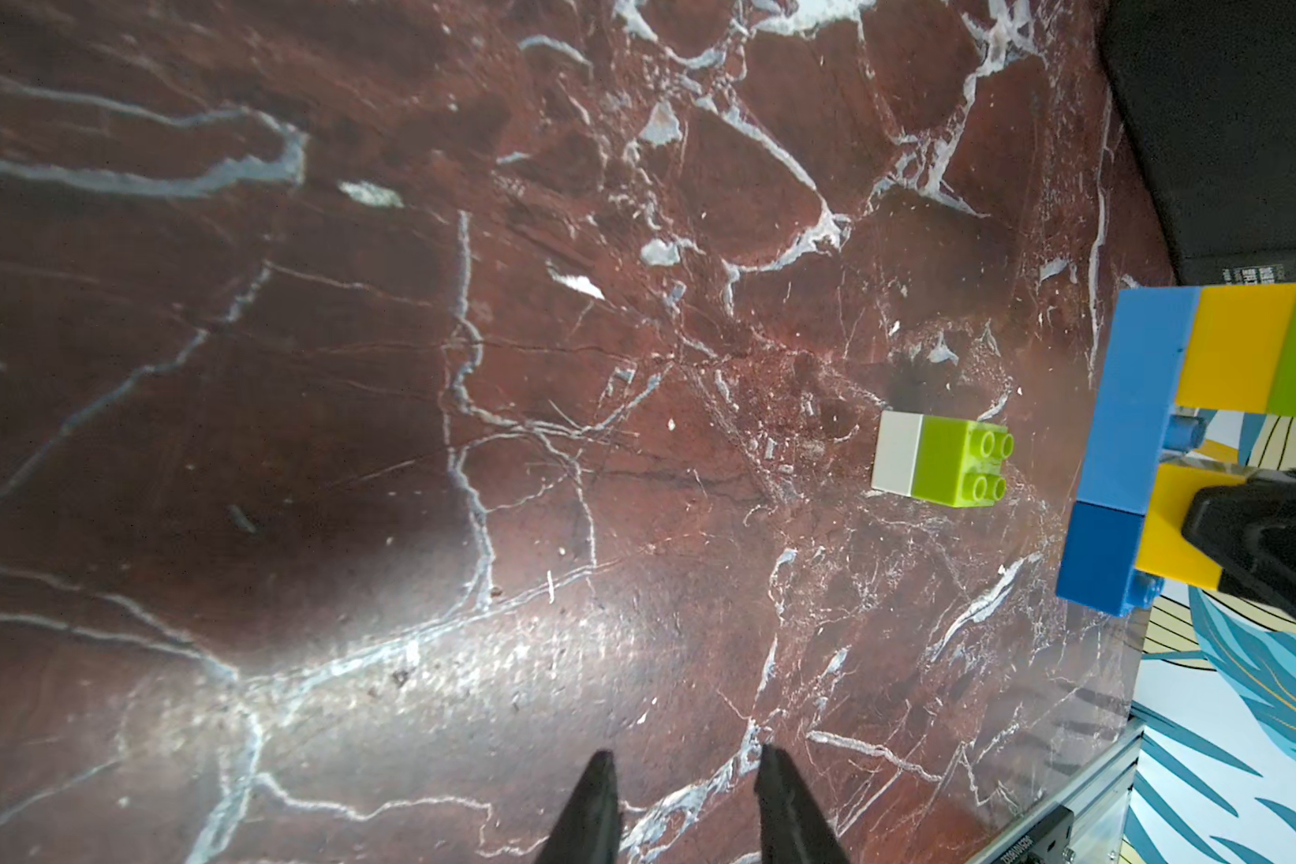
If the blue brick near column 1155, row 313 were pushed directly toward the centre of the photo, which way would it move in the image, left or right? left
Which horizontal direction in the image must a gripper holding the yellow brick near column 1238, row 333 go to deliver it to the lime green brick near column 965, row 448, left or right? left
If you covered the half of the photo that doesn't show the yellow brick near column 1238, row 333, which half would stay visible, left or right? right
If you rotated this photo by 180 degrees, would the lime green brick near column 965, row 448 be the lower of the two, compared with the blue brick near column 1155, row 313? no
If arms enter from the left and right edges of the photo and the nearer arm always does the grasp, should the left arm take the lime green brick near column 965, row 448? no
